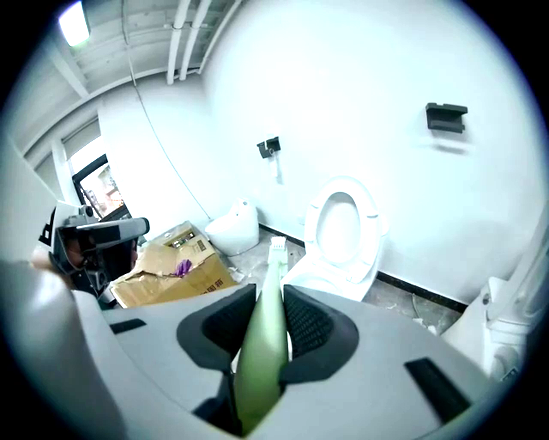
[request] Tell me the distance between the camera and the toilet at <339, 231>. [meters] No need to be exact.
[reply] around 0.58 meters
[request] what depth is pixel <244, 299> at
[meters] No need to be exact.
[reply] around 0.09 meters
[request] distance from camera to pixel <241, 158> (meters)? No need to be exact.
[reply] around 1.48 meters
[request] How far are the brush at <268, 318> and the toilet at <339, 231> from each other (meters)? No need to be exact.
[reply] around 0.59 meters
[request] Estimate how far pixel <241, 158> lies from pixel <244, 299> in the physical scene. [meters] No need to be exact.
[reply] around 1.67 meters
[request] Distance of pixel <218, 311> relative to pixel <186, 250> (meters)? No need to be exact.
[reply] around 1.26 meters
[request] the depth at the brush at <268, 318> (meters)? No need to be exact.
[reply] around 0.09 meters
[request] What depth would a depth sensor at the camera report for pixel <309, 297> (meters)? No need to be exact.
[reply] around 0.09 meters
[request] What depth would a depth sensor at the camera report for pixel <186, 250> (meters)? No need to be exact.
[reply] around 1.05 meters
